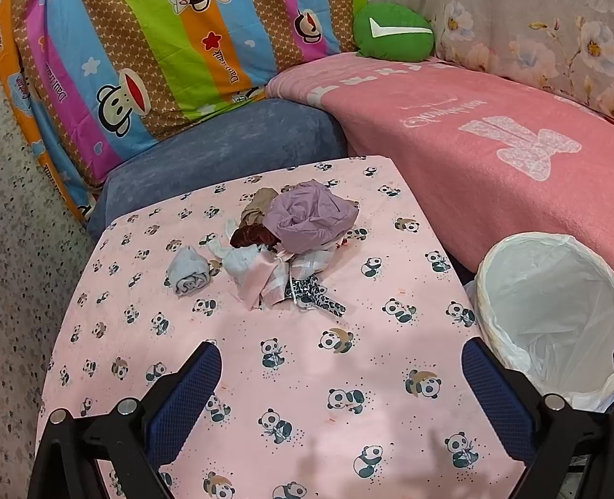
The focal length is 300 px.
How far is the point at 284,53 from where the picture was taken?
949 millimetres

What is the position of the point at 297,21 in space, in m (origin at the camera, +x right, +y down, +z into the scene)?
(-0.064, -0.856, 0.874)

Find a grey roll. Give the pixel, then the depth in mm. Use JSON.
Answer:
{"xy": [189, 272], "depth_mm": 374}

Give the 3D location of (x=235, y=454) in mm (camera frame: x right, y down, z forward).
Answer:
(-75, 196, 231)

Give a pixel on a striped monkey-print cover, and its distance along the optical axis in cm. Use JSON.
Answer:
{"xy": [158, 39], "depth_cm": 66.5}

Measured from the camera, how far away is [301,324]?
0.32 metres

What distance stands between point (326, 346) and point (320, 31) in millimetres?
1167

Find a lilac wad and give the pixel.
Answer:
[309,219]

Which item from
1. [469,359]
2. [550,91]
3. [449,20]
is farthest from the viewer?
[449,20]

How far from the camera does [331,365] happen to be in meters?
0.28

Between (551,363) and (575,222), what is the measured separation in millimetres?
258

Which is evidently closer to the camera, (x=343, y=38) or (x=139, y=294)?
(x=139, y=294)

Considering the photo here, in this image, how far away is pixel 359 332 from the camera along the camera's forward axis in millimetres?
301

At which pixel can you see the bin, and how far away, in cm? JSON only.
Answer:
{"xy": [557, 312], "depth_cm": 34.9}

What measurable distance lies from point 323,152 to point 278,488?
816 mm

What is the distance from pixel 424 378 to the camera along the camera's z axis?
0.818ft

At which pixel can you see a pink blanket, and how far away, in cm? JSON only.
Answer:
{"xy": [528, 159], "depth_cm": 39.4}

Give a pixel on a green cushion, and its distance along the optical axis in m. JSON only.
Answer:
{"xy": [393, 31], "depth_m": 0.945}

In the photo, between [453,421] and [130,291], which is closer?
[453,421]

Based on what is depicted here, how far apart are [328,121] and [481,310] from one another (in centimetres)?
69.9

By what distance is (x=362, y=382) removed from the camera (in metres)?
0.26

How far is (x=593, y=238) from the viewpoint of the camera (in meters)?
0.27

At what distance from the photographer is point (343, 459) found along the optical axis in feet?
0.70
